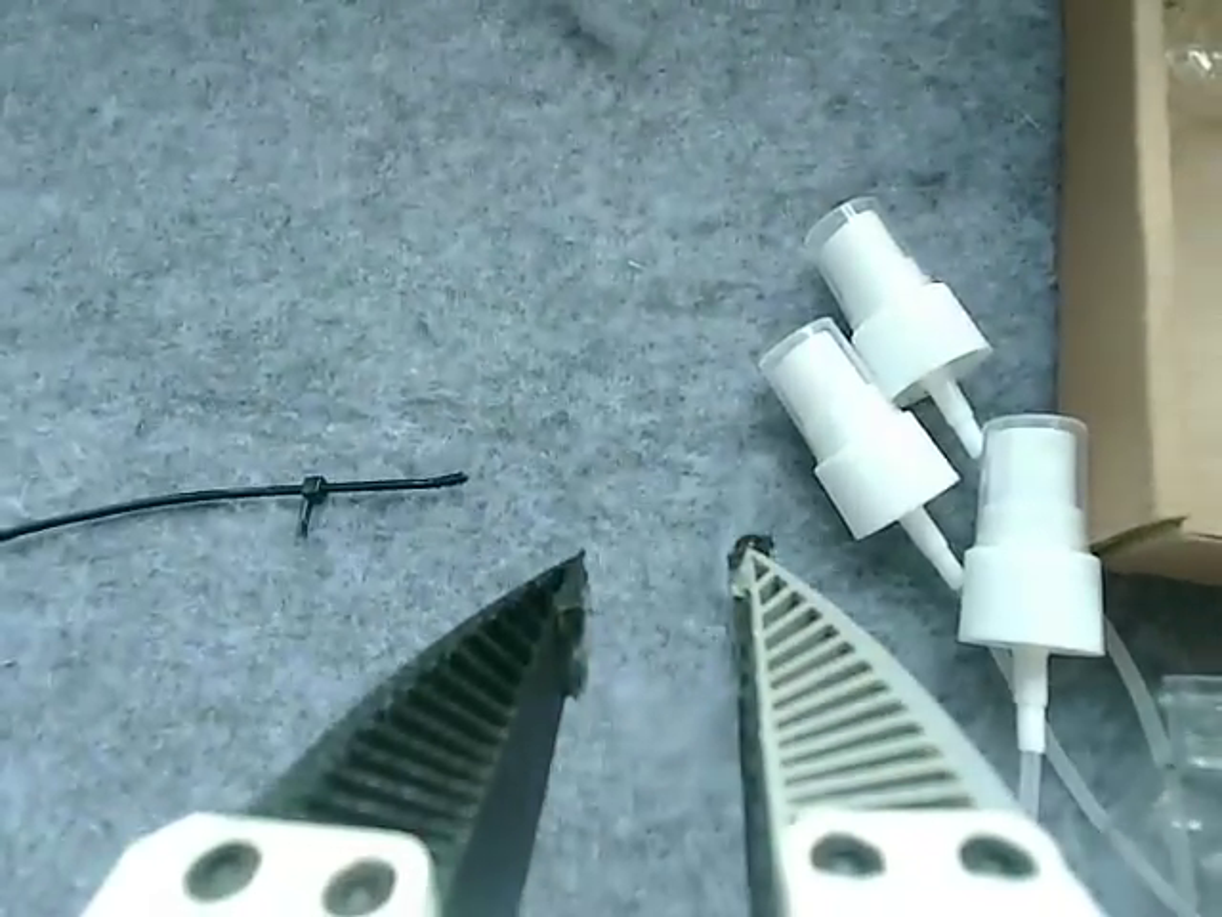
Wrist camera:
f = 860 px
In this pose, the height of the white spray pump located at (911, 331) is 0.02 metres.
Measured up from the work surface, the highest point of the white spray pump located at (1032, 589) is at 0.03 metres.
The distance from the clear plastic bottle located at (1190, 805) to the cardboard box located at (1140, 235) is 0.10 metres.
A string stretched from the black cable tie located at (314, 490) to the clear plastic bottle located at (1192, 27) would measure 0.23 metres.
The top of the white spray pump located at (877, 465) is 0.02 metres above the work surface.
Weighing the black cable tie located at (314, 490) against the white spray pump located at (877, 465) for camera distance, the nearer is the white spray pump.
